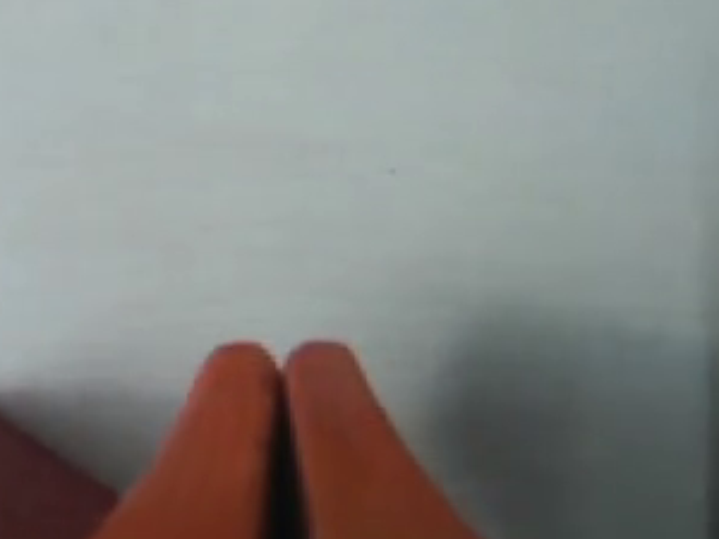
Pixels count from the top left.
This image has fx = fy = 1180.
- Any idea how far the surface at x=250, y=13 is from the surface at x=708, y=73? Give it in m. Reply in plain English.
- It comes to 0.065 metres.
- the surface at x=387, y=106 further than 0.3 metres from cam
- No.
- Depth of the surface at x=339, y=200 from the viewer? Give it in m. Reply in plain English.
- It's roughly 0.165 metres from the lens.
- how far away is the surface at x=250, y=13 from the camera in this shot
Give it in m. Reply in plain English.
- I'd say 0.163 metres.
